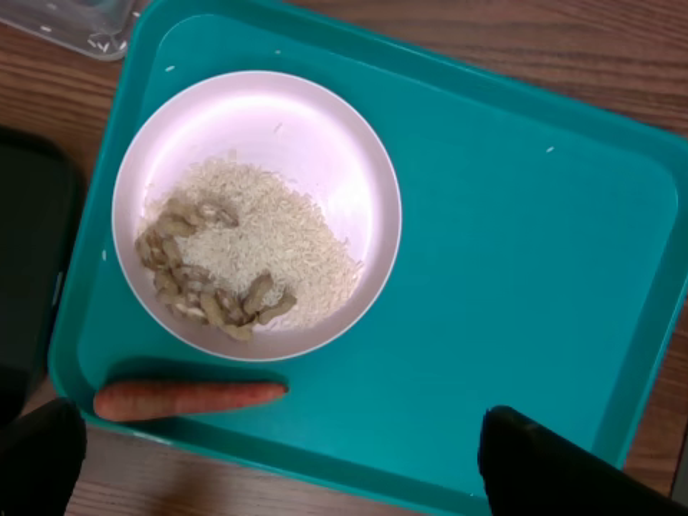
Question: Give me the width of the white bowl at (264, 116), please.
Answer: 186 mm.

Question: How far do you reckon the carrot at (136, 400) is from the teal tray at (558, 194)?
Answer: 320 mm.

